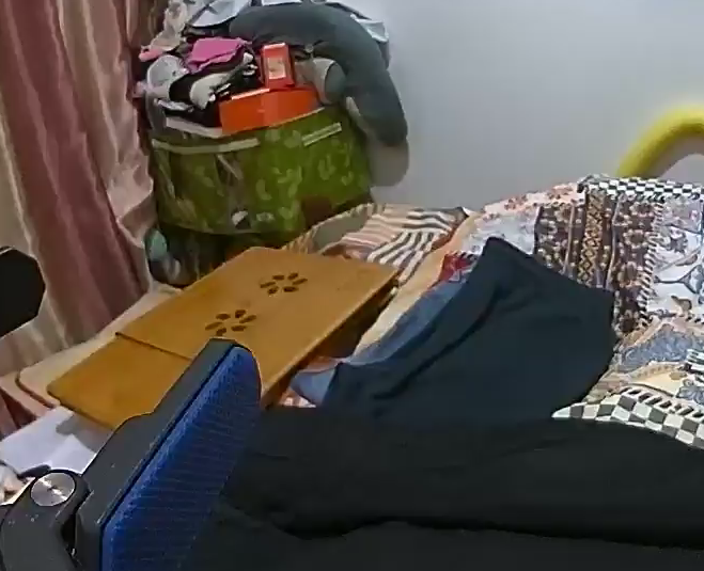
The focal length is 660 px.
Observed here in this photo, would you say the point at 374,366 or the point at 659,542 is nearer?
the point at 659,542

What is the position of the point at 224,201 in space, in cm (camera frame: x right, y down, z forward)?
(-37.8, -23.4, 191.1)

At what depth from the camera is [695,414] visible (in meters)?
0.51

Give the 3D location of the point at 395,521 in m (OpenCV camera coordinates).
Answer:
(0.023, 0.165, 0.442)

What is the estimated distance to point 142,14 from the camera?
6.685 ft

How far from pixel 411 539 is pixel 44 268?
5.258 ft

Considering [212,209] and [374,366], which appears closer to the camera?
[374,366]

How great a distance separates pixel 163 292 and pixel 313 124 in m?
0.66

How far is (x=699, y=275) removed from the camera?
2.577 feet

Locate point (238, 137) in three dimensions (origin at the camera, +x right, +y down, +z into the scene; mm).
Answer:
(-320, -391, 1769)

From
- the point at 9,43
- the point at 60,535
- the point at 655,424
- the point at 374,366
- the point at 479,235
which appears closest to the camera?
the point at 60,535

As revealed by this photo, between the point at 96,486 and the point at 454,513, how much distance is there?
371 millimetres

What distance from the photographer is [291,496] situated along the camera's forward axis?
0.53 m

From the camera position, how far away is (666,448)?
17.82 inches

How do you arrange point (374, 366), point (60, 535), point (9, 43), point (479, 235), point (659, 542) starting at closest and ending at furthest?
point (60, 535) < point (659, 542) < point (374, 366) < point (479, 235) < point (9, 43)

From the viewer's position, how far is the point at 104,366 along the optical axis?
0.94 m

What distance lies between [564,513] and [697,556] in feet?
0.30

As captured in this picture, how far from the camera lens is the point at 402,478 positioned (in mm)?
481

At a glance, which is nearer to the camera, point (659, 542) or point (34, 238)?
point (659, 542)

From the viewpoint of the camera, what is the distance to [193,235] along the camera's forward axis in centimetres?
215.8

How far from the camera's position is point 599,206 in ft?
3.07

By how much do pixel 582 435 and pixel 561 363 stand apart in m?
0.22

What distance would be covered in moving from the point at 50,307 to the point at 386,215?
101.5 centimetres
